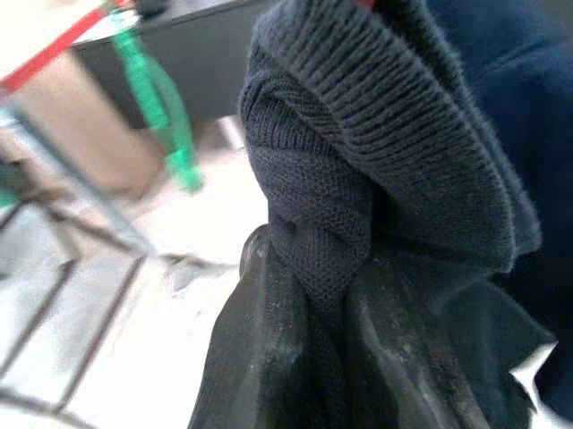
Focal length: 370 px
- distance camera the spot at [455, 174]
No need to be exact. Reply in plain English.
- Looking through the camera, the spot at [455, 174] is about 61 millimetres away.
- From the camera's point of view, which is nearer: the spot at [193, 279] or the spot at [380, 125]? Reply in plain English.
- Comparing the spot at [193, 279] with the spot at [380, 125], the nearer to the camera is the spot at [380, 125].
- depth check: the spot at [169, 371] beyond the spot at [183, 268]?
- No
